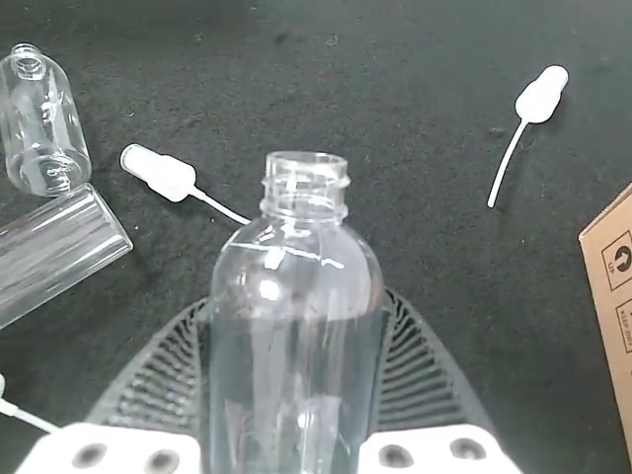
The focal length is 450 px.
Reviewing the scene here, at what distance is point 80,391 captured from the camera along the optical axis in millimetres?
215

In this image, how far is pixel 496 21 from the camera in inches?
12.81

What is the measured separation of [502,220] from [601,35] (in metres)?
0.18

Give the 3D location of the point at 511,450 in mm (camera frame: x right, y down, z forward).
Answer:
(91, 98, 203)

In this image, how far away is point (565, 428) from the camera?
0.680 ft

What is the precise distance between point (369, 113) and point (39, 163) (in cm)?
19.7

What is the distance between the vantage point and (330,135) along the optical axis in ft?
0.92

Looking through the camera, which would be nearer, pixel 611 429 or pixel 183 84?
pixel 611 429

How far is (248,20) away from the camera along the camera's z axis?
32.7 centimetres

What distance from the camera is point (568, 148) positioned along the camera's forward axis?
27.6 centimetres

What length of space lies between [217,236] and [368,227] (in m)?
0.09

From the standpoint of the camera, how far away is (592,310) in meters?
0.23

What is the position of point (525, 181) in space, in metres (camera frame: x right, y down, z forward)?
(0.127, -0.031, 0.266)

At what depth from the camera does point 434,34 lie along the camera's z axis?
32.1 cm

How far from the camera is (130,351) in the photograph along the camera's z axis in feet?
0.73

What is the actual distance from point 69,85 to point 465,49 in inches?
10.55

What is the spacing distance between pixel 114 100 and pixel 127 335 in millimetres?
158

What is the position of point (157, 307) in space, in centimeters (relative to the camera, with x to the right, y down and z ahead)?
(-7.9, 3.8, 23.2)

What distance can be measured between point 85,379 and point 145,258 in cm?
6.6
